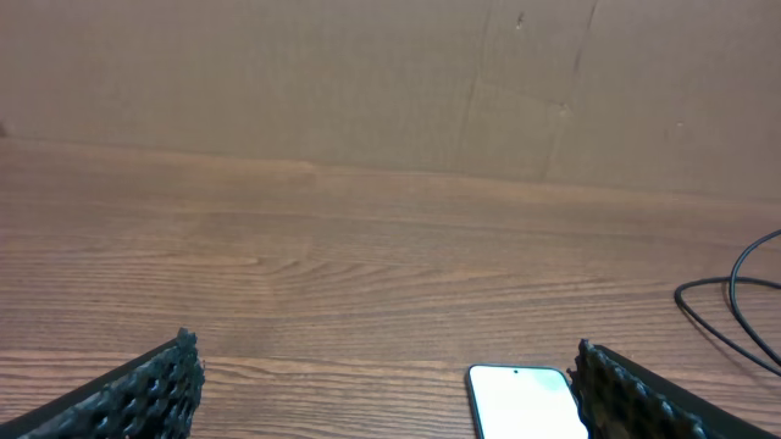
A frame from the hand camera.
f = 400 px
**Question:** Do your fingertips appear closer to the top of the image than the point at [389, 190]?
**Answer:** No.

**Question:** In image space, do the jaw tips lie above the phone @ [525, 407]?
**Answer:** Yes.

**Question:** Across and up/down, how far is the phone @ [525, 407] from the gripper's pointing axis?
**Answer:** Right: 9.2 cm / down: 16.2 cm.

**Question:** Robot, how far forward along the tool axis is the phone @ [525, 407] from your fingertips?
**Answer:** ~11.5 cm.

